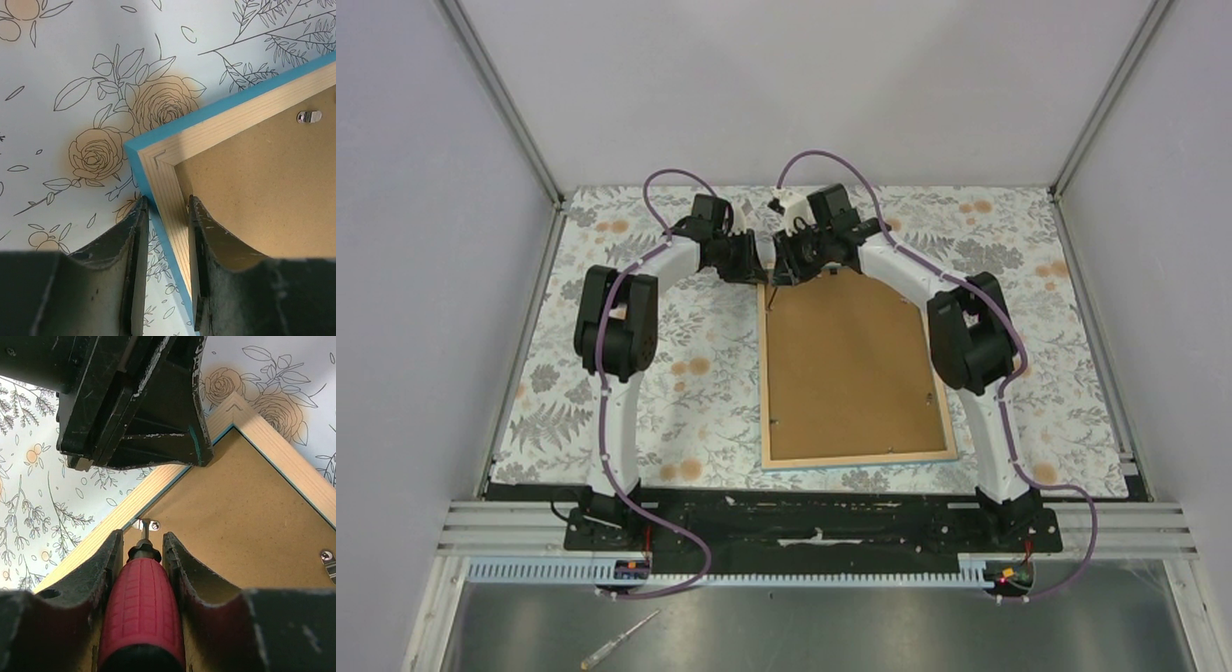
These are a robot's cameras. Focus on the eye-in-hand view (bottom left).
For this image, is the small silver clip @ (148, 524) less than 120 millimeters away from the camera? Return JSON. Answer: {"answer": false}
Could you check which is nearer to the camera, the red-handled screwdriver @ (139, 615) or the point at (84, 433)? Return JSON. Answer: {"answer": "red-handled screwdriver @ (139, 615)"}
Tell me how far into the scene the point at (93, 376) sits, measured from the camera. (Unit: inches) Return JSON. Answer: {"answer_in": 4.1}
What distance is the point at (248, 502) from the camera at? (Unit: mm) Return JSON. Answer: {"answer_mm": 198}
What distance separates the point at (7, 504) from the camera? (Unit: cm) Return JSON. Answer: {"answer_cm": 27.4}
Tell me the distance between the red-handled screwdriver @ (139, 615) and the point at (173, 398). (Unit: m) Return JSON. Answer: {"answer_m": 0.101}
